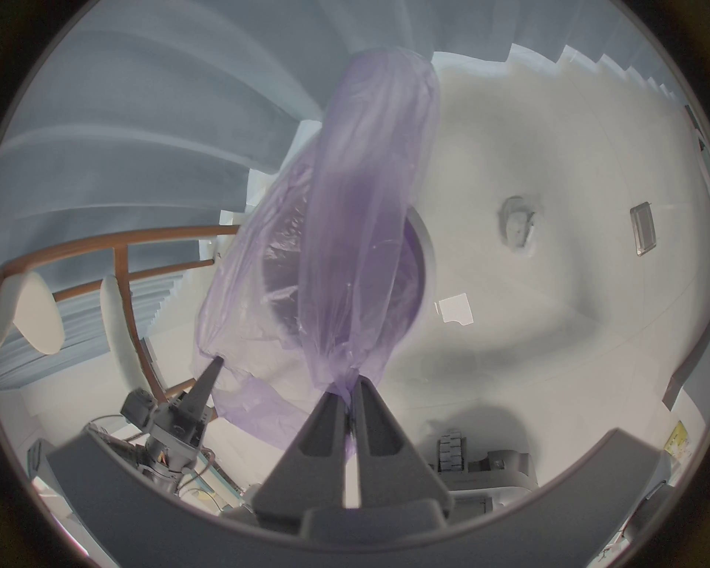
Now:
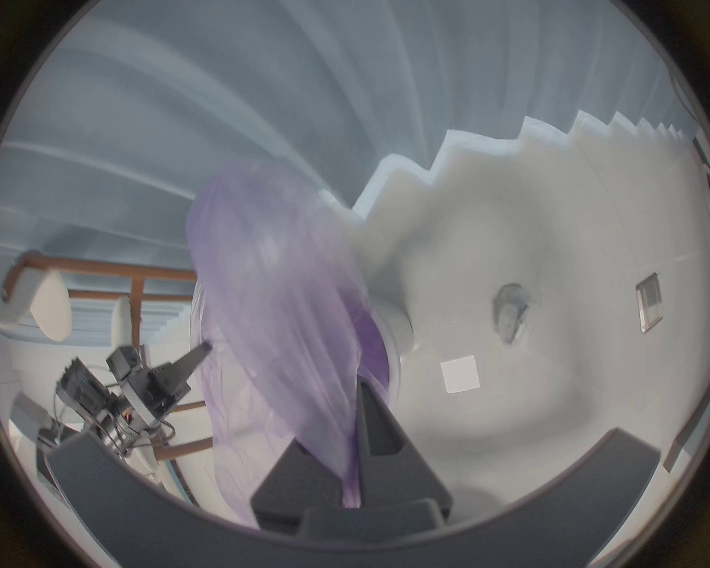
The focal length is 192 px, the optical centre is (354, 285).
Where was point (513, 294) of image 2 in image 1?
[517, 204]
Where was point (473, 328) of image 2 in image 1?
[480, 240]
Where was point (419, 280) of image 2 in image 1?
[422, 197]
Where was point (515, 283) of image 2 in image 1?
[518, 196]
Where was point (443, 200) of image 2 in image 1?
[438, 118]
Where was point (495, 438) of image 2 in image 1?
[510, 351]
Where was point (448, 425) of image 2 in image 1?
[465, 342]
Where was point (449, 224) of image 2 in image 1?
[446, 140]
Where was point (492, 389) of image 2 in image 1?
[503, 301]
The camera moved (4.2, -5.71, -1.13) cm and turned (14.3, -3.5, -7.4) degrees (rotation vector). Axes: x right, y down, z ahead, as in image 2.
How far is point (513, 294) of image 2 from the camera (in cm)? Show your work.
In image 1: (517, 204)
Lens distortion: too large to triangulate
Depth ≈ 29.9 cm
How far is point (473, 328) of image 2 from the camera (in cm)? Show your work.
In image 1: (480, 240)
Lens distortion: too large to triangulate
Depth ≈ 34.6 cm
